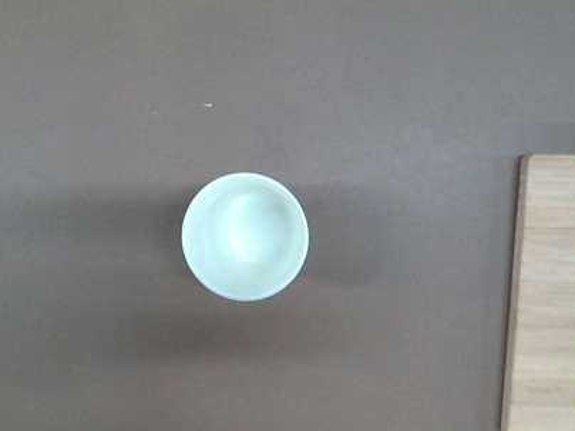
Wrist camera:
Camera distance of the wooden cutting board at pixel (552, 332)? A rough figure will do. 39 cm
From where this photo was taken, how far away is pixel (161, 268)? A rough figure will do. 42 cm
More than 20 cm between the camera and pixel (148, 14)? yes
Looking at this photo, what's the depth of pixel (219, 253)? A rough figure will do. 39 cm
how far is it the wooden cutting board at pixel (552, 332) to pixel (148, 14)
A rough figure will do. 37 cm
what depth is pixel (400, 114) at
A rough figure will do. 40 cm
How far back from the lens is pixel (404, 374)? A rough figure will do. 41 cm
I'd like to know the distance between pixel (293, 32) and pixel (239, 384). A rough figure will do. 26 cm
